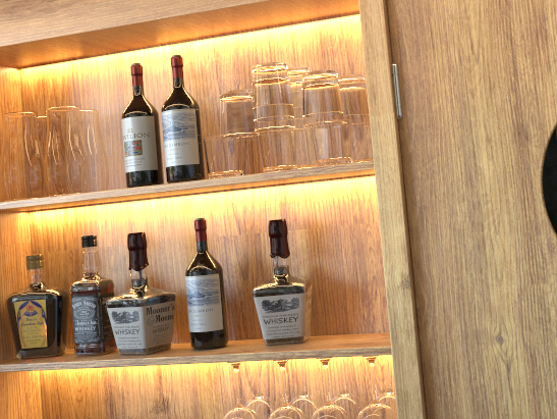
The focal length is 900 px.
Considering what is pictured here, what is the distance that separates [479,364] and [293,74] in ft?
2.43

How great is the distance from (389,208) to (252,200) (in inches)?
18.3

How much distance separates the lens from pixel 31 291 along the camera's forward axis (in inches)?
88.0

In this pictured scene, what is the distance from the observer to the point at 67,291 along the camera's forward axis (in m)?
2.28

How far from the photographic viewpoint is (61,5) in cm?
209

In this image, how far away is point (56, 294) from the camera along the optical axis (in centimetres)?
223

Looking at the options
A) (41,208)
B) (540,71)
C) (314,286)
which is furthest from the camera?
(41,208)

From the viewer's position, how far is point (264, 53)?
2172 millimetres

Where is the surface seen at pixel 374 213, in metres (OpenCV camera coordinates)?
(0.22, 0.01, 2.08)

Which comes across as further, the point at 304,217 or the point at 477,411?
the point at 304,217

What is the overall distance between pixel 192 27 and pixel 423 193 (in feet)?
2.26

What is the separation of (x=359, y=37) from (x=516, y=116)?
0.49 meters

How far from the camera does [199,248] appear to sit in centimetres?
211

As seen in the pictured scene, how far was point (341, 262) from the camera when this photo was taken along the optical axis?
6.92 ft

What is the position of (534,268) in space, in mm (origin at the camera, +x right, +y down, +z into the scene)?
(499, 115, 1748)

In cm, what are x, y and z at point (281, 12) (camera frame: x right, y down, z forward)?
(1, -45, 203)

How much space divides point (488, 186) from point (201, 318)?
73cm

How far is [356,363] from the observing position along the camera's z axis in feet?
6.90

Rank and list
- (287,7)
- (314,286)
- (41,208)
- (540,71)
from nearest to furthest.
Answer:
(540,71) → (287,7) → (314,286) → (41,208)

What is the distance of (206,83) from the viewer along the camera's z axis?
7.31 feet

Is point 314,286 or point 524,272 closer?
point 524,272

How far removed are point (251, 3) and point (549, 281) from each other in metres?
0.85

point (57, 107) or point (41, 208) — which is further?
point (41, 208)
